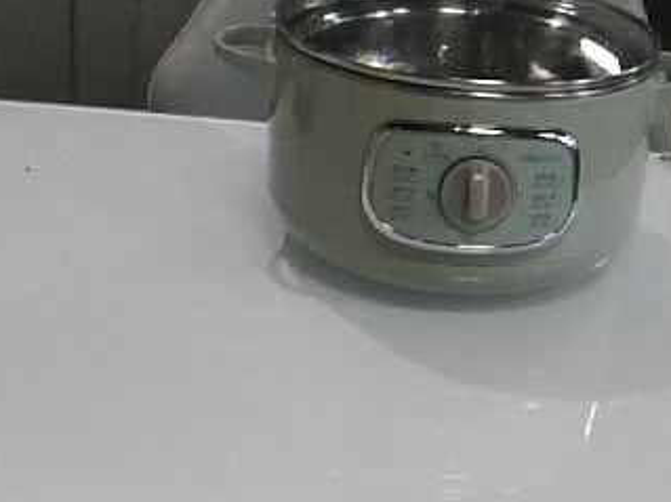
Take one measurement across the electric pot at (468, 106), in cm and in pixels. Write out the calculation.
Physical size ~ 25.3 cm
Opposite edges: (279, 7), (627, 232)
Apparent size = sqrt((627 - 279)**2 + (232 - 7)**2) = 414 px
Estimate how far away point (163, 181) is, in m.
0.754
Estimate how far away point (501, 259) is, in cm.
59.4
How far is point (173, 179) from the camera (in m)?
0.759
